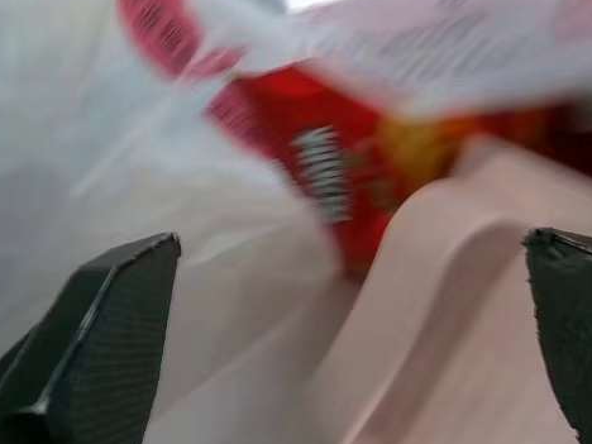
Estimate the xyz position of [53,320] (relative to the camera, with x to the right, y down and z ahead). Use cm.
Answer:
(-3.3, 1.3, 6.8)

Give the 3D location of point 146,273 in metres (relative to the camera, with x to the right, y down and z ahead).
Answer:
(-0.025, 0.009, 0.085)

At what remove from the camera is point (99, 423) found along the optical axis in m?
0.067

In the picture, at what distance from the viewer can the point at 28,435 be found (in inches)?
2.31

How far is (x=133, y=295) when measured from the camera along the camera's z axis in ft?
0.262

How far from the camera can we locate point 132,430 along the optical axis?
0.251 feet

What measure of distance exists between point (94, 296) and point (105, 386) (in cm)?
1.2

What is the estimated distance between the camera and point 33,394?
0.192ft

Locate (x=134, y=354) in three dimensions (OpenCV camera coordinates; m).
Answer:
(-0.025, 0.021, 0.078)

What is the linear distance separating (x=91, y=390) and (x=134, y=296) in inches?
0.69

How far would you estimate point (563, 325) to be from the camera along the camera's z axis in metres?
0.086

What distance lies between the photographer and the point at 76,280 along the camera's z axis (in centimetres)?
7.6

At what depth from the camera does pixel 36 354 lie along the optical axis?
6.4cm

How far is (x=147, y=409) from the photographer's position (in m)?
0.083
